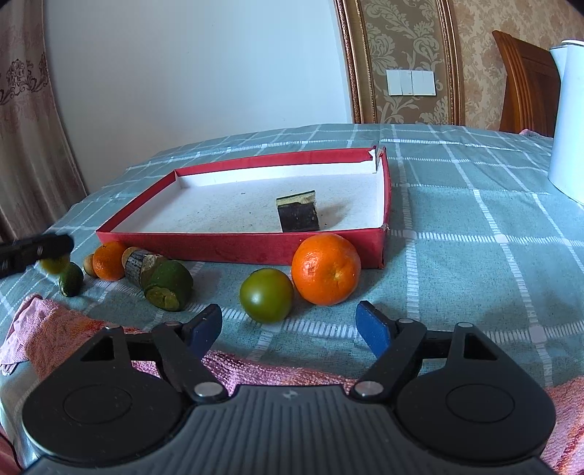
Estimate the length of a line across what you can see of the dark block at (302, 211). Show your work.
Physical span ≈ 3.3 cm
Edge pixels: (278, 214), (316, 210)
Apparent span = √((316 − 278)² + (214 − 210)²) = 38 px
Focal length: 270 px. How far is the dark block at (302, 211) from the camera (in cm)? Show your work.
Depth = focal length × physical span / apparent span = 270 × 3.3 / 38 = 23.4 cm
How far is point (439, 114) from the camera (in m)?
0.77
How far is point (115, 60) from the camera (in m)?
0.75
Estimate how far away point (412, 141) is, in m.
0.45
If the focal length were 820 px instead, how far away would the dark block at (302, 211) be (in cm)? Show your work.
Depth = focal length × physical span / apparent span = 820 × 3.3 / 38 = 71.2 cm
